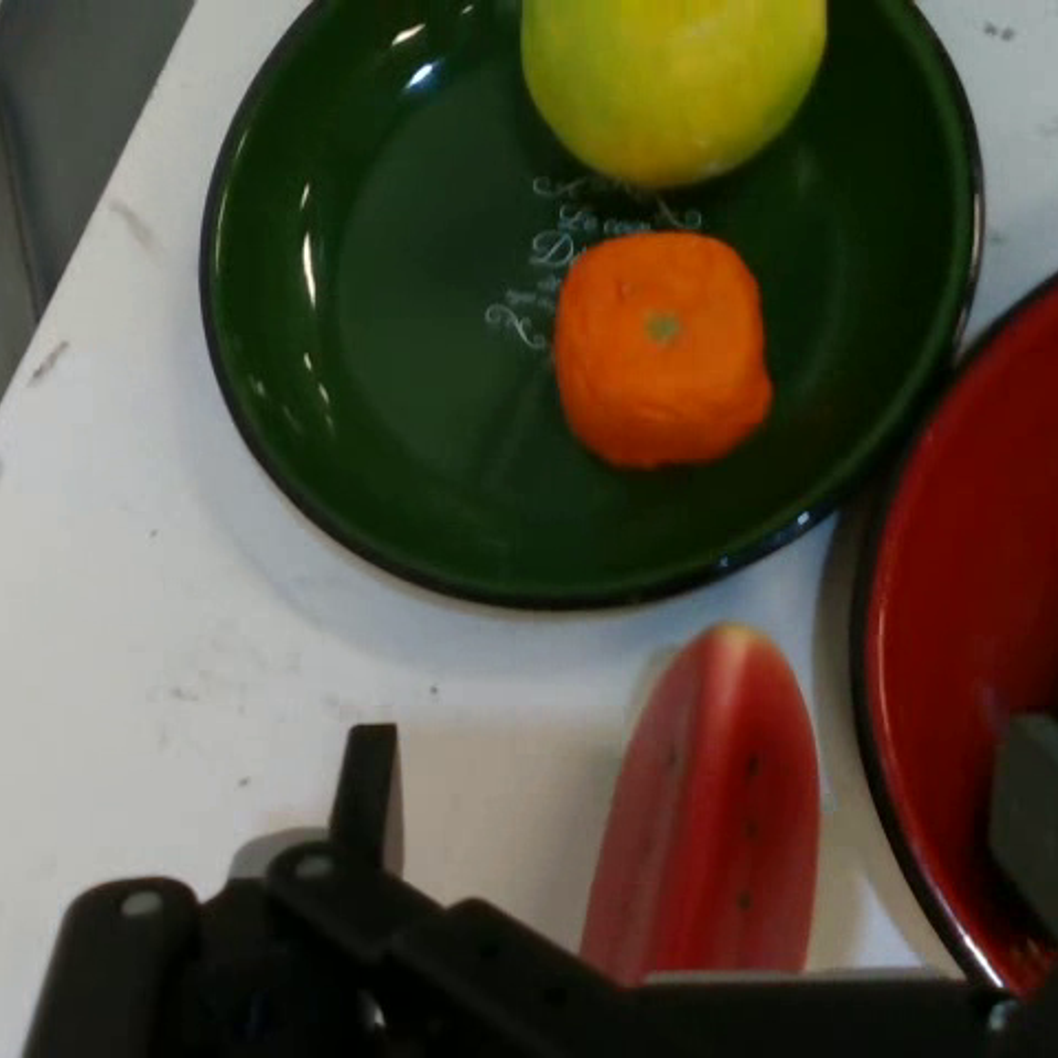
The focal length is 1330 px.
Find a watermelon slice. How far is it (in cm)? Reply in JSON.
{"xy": [710, 752], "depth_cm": 28.9}
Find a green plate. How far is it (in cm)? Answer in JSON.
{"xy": [382, 289], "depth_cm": 42.3}
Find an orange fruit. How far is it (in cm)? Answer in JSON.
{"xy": [664, 351], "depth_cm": 34.9}
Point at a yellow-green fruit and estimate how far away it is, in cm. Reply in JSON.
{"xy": [671, 76], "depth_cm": 34.6}
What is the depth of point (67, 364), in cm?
44.8
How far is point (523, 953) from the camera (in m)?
0.110
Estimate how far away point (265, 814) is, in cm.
39.8
